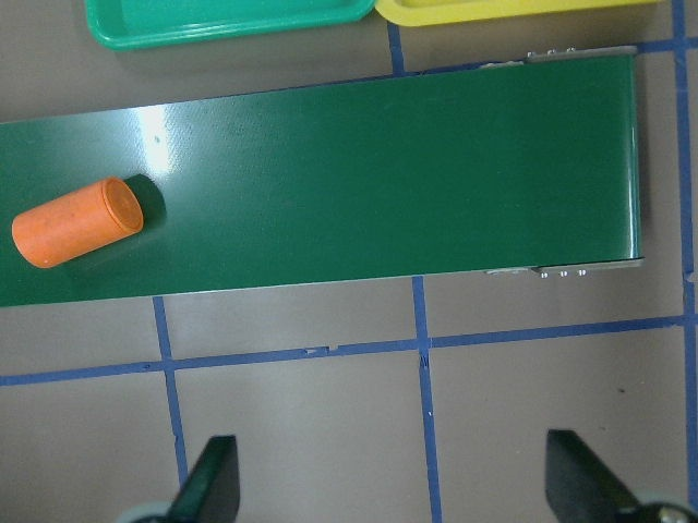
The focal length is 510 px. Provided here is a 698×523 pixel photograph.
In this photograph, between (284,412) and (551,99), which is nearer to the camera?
(551,99)

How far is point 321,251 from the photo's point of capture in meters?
0.394

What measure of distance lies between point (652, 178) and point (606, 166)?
9.8 centimetres

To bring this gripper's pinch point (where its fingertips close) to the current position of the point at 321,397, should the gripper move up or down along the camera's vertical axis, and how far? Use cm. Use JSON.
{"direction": "down", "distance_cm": 7.2}

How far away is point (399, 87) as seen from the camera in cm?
37.8

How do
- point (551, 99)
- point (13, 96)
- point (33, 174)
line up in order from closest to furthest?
point (551, 99) < point (33, 174) < point (13, 96)

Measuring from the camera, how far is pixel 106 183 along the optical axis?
0.383 metres

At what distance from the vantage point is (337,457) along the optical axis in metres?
0.490

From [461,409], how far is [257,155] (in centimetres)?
29.4

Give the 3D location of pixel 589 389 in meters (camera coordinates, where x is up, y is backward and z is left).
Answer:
(-0.118, -0.465, -0.219)

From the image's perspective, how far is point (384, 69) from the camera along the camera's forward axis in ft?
1.452

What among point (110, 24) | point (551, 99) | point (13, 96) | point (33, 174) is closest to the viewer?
point (551, 99)

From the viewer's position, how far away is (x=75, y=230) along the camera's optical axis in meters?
0.381

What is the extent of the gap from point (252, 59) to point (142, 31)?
0.334ft

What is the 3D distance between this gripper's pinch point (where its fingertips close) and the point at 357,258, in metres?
0.240

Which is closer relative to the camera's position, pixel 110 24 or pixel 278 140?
pixel 278 140

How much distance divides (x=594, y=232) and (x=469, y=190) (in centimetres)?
9.8

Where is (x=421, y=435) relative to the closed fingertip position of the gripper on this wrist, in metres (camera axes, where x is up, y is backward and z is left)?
(-0.108, -0.322, -0.055)

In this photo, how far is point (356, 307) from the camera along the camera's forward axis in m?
0.470

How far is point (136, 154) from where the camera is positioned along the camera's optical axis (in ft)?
1.311

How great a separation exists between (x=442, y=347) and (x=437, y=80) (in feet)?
0.769

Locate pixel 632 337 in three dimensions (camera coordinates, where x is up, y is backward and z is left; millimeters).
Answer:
(-68, -457, -253)

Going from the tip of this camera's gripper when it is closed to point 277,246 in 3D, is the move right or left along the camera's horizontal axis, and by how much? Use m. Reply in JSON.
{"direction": "left", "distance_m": 0.069}

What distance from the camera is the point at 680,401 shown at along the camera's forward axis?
1.513 ft

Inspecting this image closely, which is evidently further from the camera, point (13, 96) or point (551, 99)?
point (13, 96)

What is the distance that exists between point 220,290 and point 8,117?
27.8cm

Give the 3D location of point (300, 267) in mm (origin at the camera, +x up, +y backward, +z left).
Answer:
(-5, -396, 40)
